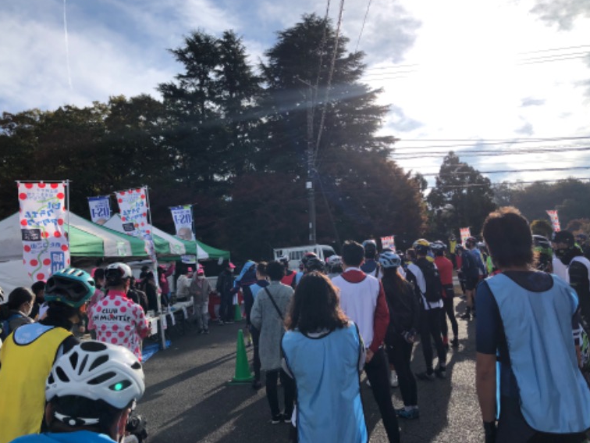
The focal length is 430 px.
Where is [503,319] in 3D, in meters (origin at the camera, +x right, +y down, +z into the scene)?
(1.00, 0.47, 2.03)

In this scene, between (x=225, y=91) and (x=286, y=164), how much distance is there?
8746 mm

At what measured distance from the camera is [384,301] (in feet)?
13.3

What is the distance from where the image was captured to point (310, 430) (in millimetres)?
2434

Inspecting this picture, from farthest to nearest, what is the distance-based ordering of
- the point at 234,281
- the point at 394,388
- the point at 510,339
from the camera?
the point at 234,281, the point at 394,388, the point at 510,339

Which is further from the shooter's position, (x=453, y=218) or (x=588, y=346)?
(x=453, y=218)

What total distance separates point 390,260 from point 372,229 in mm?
24452

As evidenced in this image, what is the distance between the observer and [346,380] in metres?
2.48

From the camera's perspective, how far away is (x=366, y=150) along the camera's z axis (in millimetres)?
31176

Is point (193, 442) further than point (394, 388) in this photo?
No

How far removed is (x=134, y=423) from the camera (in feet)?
6.57

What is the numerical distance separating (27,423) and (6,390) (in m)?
0.20

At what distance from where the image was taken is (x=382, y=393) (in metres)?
3.68

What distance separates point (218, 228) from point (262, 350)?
24399 mm

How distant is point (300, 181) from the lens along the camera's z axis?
95.4 ft

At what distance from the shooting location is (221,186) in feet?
106

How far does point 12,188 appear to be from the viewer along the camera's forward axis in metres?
26.6

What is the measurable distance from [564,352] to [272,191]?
1006 inches

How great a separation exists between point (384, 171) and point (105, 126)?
20133 mm

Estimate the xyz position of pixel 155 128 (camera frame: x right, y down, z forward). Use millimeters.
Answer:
(-10472, -6986, 32006)

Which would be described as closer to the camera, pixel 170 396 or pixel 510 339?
pixel 510 339

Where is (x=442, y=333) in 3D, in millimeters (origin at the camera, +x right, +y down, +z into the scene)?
(2567, 1936, 7373)

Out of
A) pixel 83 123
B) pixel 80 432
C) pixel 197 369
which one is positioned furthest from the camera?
pixel 83 123
